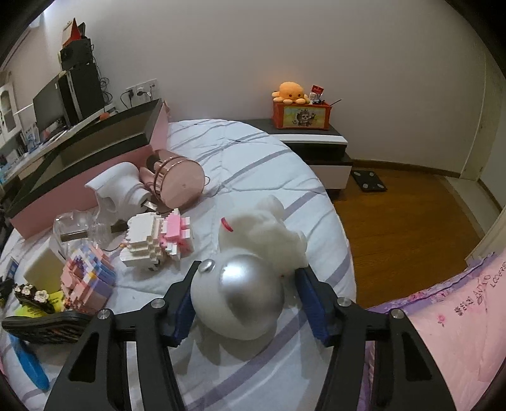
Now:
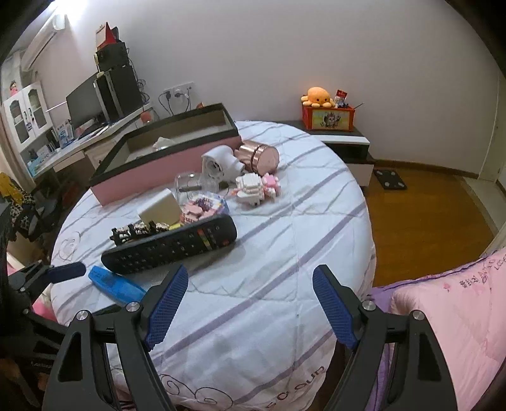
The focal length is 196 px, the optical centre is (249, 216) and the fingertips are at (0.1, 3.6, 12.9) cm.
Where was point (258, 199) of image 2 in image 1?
[152, 263]
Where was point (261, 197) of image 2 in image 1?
[156, 260]
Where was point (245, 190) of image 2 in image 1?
[130, 249]
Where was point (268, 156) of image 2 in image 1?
[181, 176]
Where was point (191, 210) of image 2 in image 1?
[63, 280]
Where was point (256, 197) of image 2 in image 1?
[145, 260]
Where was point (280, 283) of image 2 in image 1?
out of view
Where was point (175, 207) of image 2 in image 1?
[58, 265]
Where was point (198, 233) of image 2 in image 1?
[55, 332]
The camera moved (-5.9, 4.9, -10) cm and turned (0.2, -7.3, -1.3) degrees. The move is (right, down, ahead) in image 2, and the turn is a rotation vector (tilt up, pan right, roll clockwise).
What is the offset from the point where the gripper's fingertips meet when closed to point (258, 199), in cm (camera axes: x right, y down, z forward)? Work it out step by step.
Same point in image 1: (152, 263)
Lens distortion: too large to triangulate
Estimated depth ≈ 21.8 cm
Right of the camera = (x - centre x) × depth / focal length = (258 - 249) × 21.8 / 196 = 1.0 cm
Down from the camera = (y - centre y) × depth / focal length = (199 - 216) × 21.8 / 196 = -1.9 cm
Offset = (right, down, depth) - fingertips = (1.0, -1.9, 21.8) - (0.1, 3.6, 12.9) = (0.9, -5.5, 8.9) cm
Between the fingers? no
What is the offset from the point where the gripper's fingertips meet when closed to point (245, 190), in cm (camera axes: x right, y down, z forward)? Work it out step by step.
Same point in image 1: (130, 249)
Lens distortion: too large to triangulate
Estimated depth ≈ 21.5 cm
Right of the camera = (x - centre x) × depth / focal length = (245 - 249) × 21.5 / 196 = -0.4 cm
Down from the camera = (y - centre y) × depth / focal length = (190 - 216) × 21.5 / 196 = -2.9 cm
Offset = (right, down, depth) - fingertips = (-0.4, -2.9, 21.5) - (0.1, 3.6, 12.9) = (-0.5, -6.5, 8.6) cm
Between the fingers? no
